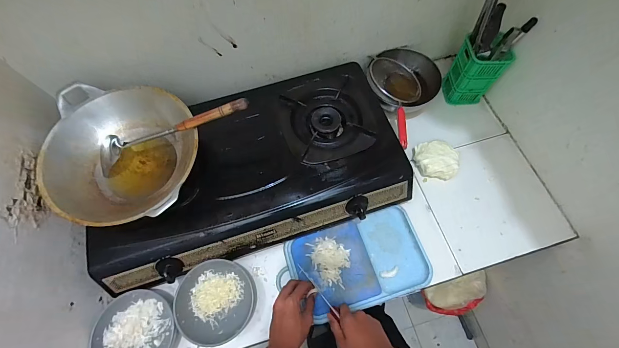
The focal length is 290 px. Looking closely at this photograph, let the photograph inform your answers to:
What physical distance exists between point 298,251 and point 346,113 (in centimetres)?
35.4

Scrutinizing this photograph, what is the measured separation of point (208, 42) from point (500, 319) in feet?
4.237

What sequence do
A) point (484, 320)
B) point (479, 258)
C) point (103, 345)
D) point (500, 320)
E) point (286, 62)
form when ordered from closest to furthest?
point (103, 345) → point (479, 258) → point (286, 62) → point (500, 320) → point (484, 320)

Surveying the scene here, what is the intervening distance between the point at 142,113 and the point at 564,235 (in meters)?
1.034

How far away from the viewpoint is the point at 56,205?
530 mm

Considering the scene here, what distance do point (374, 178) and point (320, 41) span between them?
0.372m

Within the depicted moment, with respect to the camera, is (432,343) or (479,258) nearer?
(479,258)

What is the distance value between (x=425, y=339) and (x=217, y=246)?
1.193m

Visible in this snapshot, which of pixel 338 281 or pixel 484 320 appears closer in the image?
pixel 338 281

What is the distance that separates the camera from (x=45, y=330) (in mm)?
489

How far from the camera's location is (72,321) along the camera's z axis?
0.547m

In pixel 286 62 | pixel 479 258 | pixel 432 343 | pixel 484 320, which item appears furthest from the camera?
pixel 432 343

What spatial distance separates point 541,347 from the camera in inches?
35.32

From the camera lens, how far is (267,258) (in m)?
0.700

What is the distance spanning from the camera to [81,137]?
0.607 m

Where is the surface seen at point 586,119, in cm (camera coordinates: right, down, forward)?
(59.2, -11.6, 62.4)

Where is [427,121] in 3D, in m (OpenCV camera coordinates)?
(0.343, -0.153, 0.851)

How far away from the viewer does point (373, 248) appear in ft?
2.258

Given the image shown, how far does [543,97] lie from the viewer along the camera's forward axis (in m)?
0.712

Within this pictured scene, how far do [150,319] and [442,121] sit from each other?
2.944 ft

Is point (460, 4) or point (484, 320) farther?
point (484, 320)

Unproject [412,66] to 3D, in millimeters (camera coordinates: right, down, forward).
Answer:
(305, -320, 866)

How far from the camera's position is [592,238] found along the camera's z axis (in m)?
0.680
